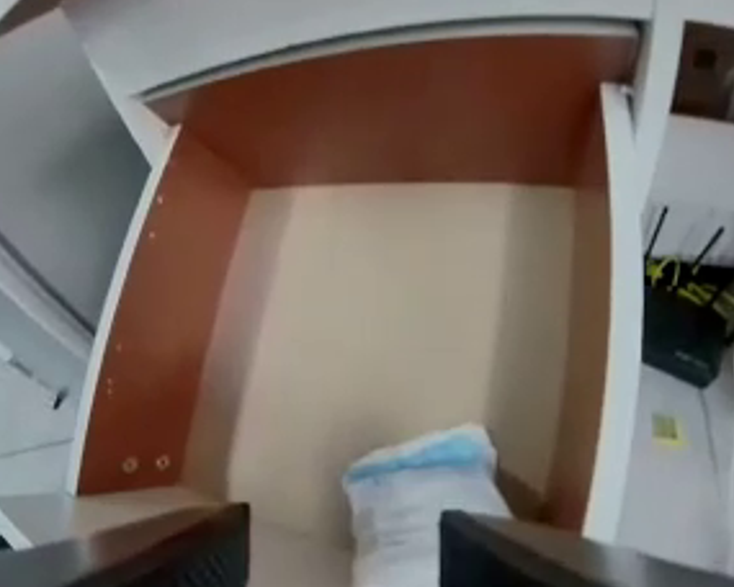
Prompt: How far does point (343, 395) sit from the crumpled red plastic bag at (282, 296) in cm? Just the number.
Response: No crumpled red plastic bag visible

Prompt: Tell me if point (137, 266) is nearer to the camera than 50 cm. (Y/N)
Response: Y

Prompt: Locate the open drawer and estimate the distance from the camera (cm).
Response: (369, 135), 24.7 cm

